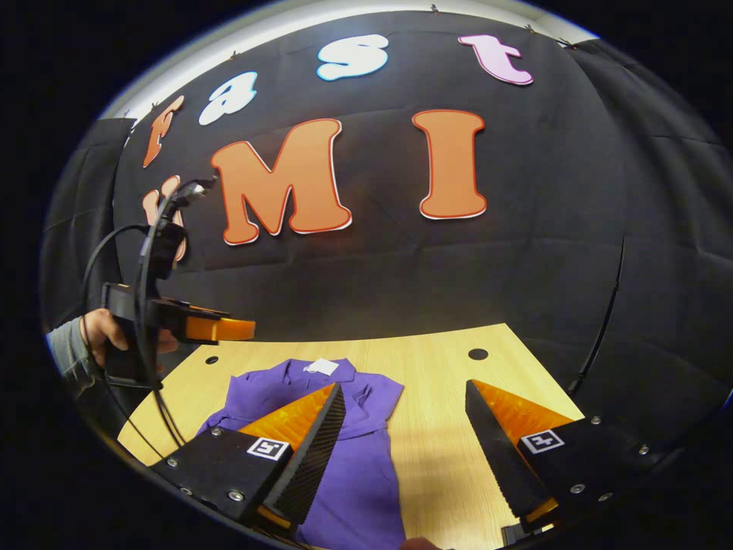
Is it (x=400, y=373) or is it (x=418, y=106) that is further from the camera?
(x=400, y=373)

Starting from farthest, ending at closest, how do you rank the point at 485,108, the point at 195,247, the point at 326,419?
the point at 195,247, the point at 485,108, the point at 326,419

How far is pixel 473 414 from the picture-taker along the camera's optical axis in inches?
4.28

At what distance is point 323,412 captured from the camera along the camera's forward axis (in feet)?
0.351

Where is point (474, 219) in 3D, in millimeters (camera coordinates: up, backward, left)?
(151, -528, -251)

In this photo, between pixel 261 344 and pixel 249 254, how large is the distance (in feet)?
1.226

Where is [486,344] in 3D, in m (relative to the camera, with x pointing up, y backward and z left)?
(-0.220, -0.606, -0.333)

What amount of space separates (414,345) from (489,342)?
218 mm

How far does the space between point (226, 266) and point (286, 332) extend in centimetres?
29.7

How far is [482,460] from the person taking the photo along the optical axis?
248mm

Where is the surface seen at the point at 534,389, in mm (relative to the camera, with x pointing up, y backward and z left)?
(-278, -377, -349)

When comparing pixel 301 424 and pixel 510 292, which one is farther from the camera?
pixel 510 292

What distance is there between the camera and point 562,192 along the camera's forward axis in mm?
456

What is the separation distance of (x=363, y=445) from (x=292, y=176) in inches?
24.33

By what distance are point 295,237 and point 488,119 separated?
0.561 meters

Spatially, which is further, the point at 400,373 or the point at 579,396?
the point at 579,396

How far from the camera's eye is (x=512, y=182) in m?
0.476

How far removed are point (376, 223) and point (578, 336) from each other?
0.800m

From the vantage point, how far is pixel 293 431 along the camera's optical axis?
0.085 meters

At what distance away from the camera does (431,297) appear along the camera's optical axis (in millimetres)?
646

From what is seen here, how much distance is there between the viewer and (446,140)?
1.449ft

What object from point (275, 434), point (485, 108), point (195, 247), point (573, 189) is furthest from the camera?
point (195, 247)

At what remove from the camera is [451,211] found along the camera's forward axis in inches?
20.43
